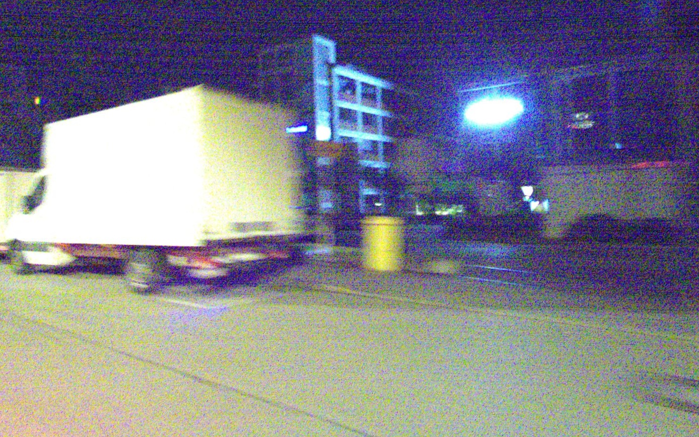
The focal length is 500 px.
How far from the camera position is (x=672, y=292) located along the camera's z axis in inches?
337

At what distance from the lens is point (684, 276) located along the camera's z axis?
1041 cm

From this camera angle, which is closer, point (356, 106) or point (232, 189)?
point (232, 189)

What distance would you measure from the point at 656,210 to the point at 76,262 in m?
18.2

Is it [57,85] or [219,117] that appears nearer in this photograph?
[219,117]

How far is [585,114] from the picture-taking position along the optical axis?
184 feet

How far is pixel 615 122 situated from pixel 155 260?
5608 centimetres

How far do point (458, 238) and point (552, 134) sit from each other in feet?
129

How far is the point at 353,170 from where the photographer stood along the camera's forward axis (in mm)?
33787

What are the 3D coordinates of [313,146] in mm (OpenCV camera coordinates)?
(-715, -1409, 10103)

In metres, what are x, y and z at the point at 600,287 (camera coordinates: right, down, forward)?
(4.63, 1.23, 9.30)

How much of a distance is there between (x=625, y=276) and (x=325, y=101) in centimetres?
4863

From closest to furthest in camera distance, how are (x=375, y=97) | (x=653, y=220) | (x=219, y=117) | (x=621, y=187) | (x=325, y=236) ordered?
(x=219, y=117)
(x=325, y=236)
(x=653, y=220)
(x=621, y=187)
(x=375, y=97)

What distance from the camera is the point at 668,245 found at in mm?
15706

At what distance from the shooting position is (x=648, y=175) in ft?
58.7

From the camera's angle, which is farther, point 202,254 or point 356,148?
point 356,148

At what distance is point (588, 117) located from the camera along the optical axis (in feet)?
184

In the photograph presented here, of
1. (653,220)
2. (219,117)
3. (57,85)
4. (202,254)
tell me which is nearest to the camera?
(219,117)

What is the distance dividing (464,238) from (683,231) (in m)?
8.59

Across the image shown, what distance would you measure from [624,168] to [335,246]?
11573mm

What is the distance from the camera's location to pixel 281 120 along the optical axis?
338 inches

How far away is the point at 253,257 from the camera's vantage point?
8566 millimetres

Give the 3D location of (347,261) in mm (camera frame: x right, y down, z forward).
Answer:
(-46, 847, 10414)
